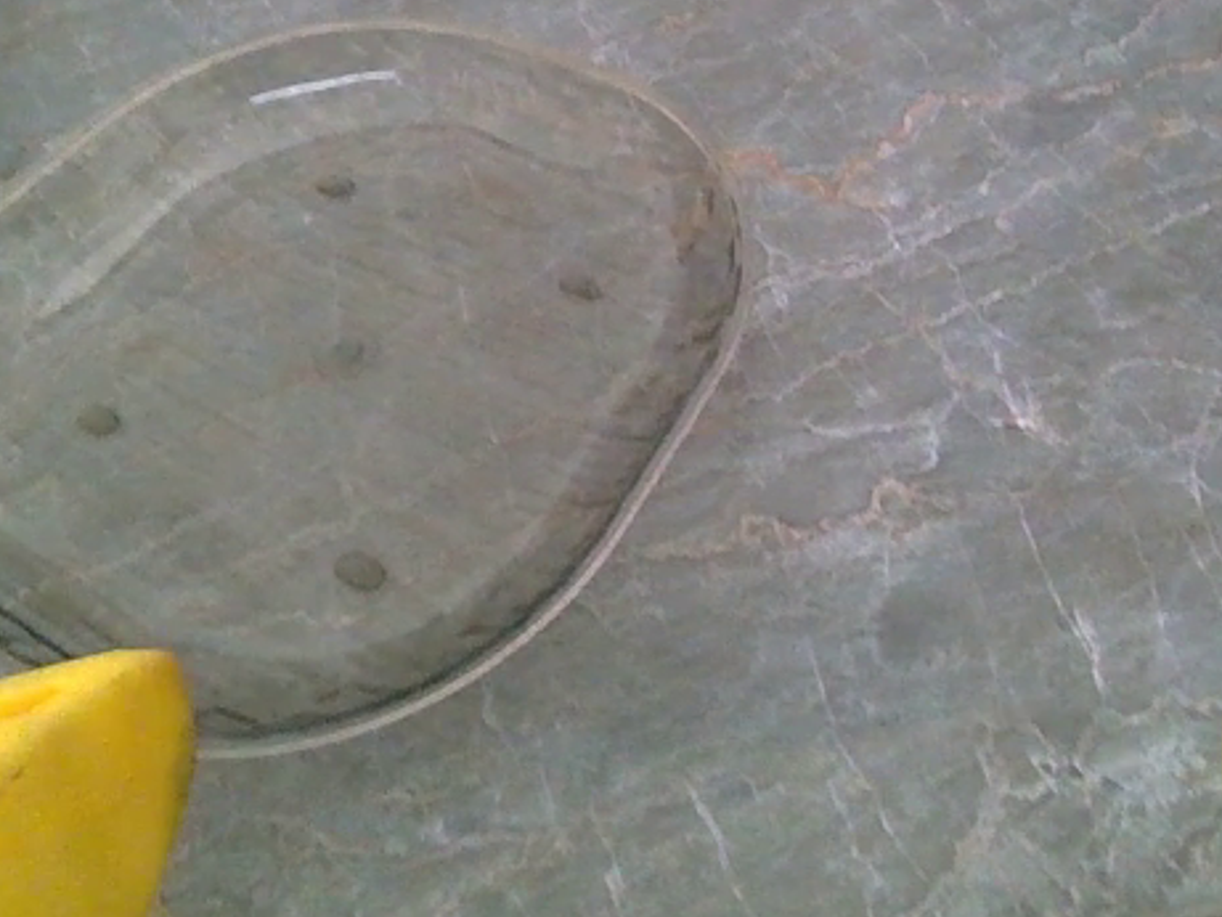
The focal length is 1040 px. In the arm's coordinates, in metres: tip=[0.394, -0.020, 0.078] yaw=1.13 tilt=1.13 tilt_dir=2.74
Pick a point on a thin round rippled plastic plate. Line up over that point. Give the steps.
Thin round rippled plastic plate: at (292, 390)
Spot straight below the gripper: (746, 850)
Offset right in the image ≈ -0.082 m
Offset up in the image ≈ 0.077 m
Image right, in the arm's axes = (cos(yaw), sin(yaw)) = (cos(1.13), sin(1.13)) = (0.427, 0.904)
Image up, in the arm's axes = (-sin(yaw), cos(yaw)) = (-0.904, 0.427)
Move = offset right × image right + offset up × image up = -0.082 × (0.427, 0.904) + 0.077 × (-0.904, 0.427) = (-0.105, -0.041) m
Goal = tip + move = (0.394, -0.020) + (-0.105, -0.041) = (0.289, -0.061) m
Distance to move = √((-0.105)² + (-0.041)²) = 0.113 m
Already lined up (within 0.02 m)? 0.113 ≥ 0.02, so no
